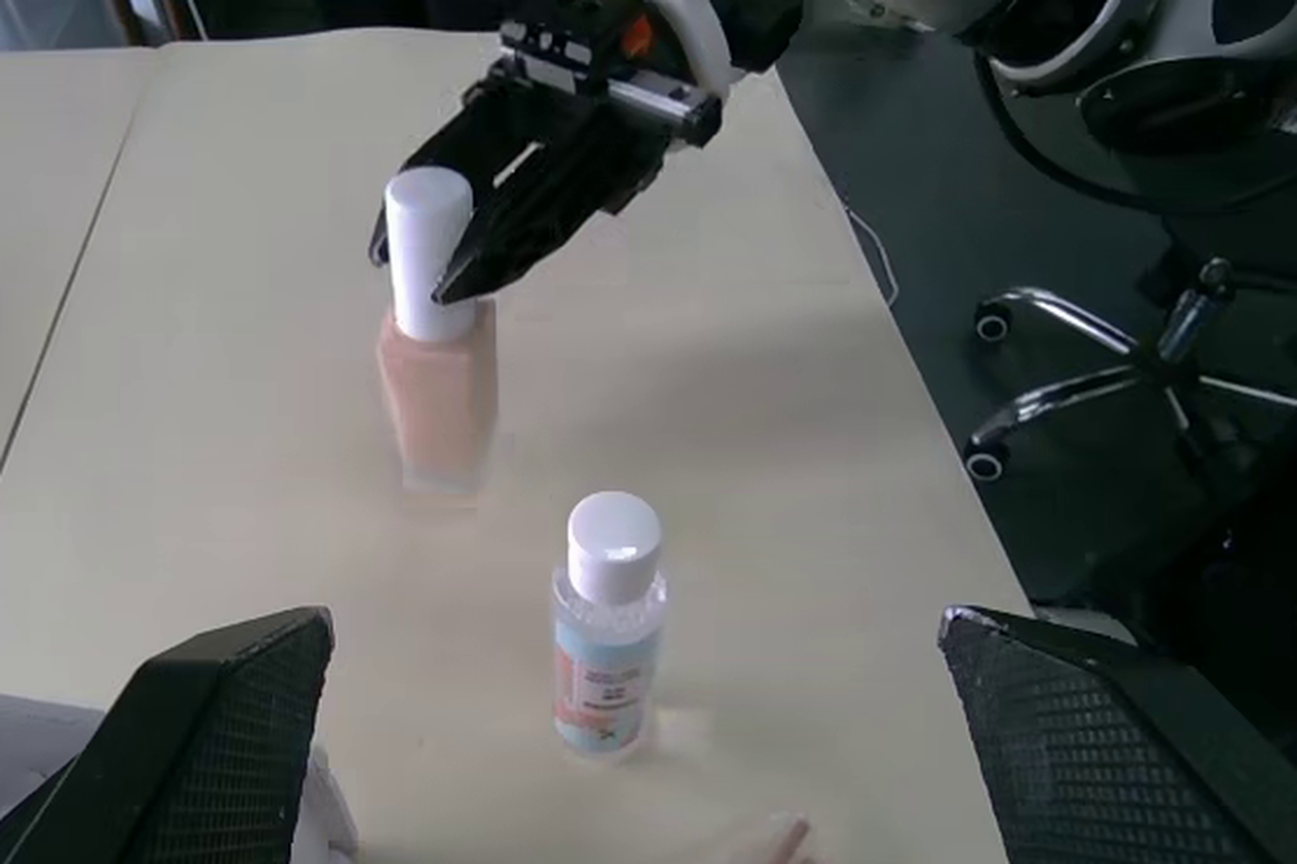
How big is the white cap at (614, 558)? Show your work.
Real size ≈ 2.7 cm
Edge pixels: (614, 492), (614, 604)
Size in the image = 604 − 492 = 112 px
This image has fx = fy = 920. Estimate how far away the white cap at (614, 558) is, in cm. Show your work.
Distance = focal length × real size / size in the image = 920 × 2.7 / 112 = 22.2 cm
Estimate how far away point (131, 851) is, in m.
0.059
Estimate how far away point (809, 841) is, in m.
0.272
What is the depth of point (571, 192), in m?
0.263
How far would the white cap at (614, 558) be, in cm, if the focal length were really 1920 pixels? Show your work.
Distance = focal length × real size / size in the image = 1920 × 2.7 / 112 = 46.3 cm
